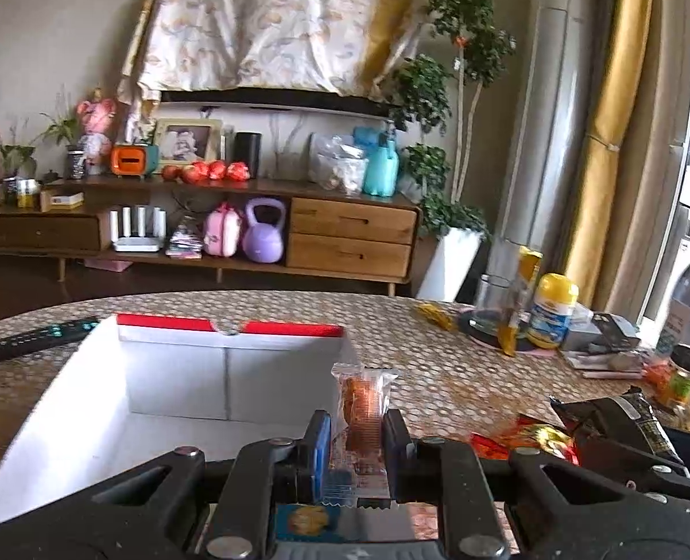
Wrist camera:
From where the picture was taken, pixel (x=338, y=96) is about 1.7 metres away.
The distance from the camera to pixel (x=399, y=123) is 1.7 metres.
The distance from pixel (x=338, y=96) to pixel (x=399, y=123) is 0.3 metres.
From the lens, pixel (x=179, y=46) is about 1.6 metres away.
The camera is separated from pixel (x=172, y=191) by 1.7 metres.
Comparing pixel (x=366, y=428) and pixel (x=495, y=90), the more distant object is pixel (x=495, y=90).
